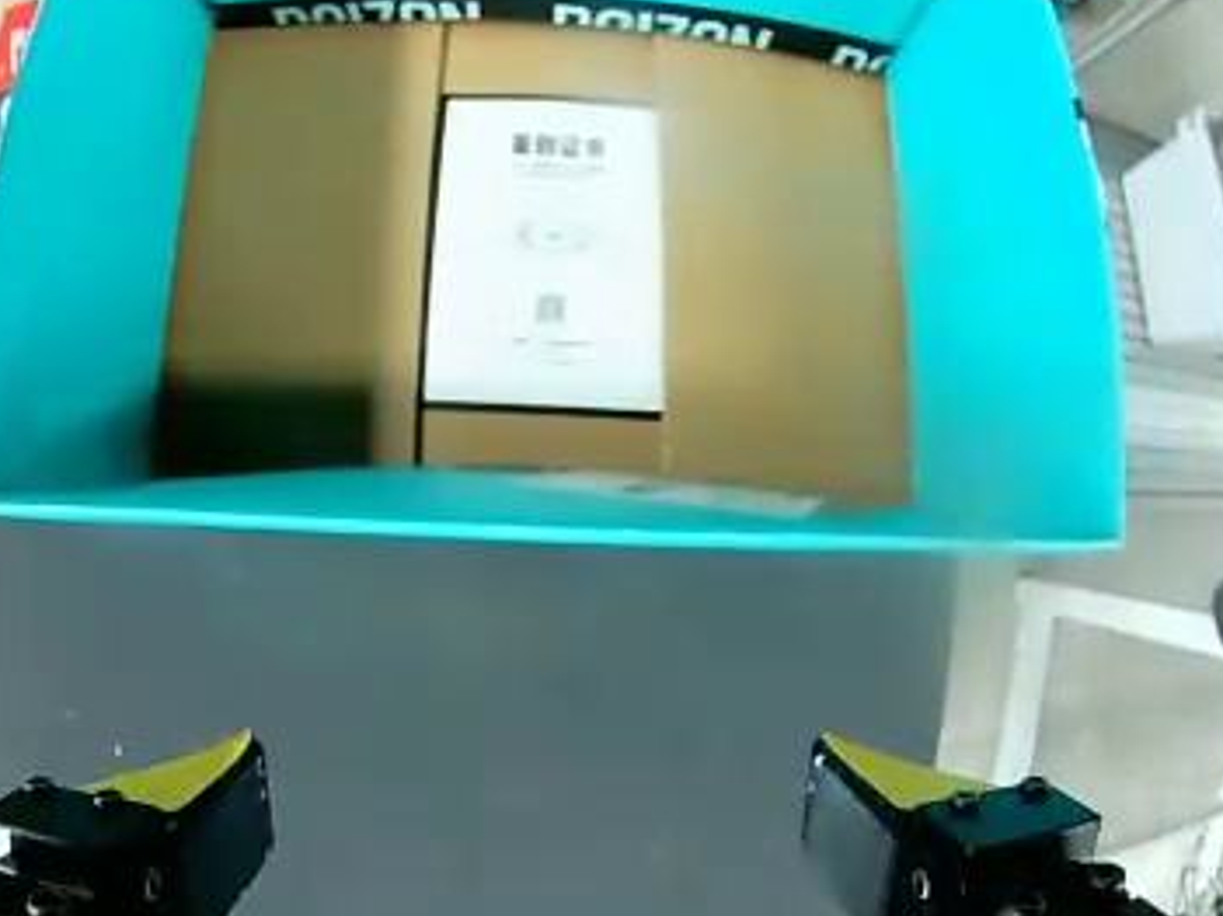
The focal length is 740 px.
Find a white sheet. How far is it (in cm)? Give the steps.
Position in the image: (548, 255)
Opposite edges: (433, 255), (660, 255)
Size in pixels = 660 − 433 = 227 px
Real size ≈ 11.1 cm
Depth = focal length × real size ÷ size in pixels = 740 × 11.1 ÷ 227 = 36.2 cm
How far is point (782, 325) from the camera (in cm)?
34.4
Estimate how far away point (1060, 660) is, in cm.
109.1
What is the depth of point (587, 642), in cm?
35.2
